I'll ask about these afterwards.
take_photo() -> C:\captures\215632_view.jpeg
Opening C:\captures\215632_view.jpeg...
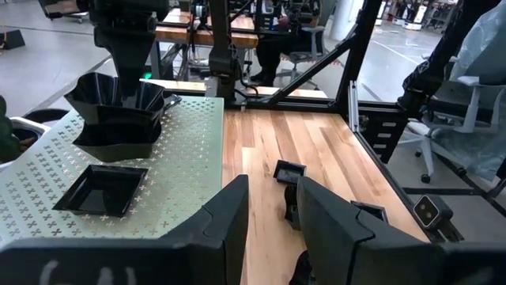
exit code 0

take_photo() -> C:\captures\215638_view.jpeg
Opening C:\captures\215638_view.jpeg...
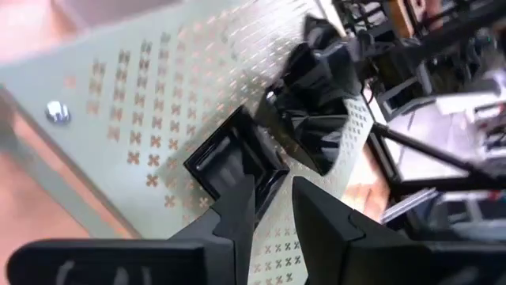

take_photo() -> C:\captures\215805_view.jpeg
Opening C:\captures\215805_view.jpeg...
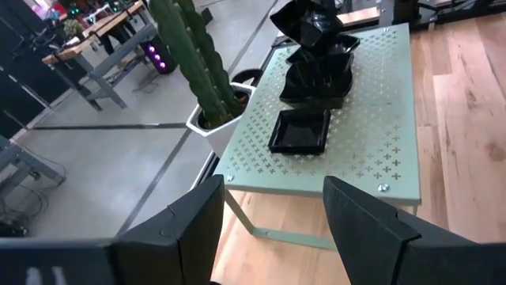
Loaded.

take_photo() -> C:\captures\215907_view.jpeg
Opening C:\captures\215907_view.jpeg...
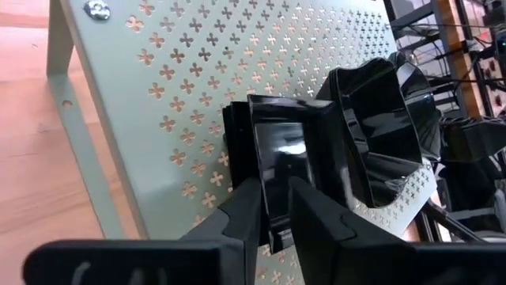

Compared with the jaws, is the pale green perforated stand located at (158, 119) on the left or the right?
left

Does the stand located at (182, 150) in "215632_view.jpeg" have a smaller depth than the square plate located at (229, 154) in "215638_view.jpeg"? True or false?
false

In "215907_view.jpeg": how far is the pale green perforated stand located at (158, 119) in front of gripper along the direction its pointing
roughly 1.5 cm

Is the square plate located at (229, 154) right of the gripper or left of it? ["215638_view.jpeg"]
left

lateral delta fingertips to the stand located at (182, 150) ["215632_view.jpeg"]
left by 10.4 cm

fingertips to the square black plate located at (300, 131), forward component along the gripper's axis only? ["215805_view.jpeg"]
roughly 19.7 cm

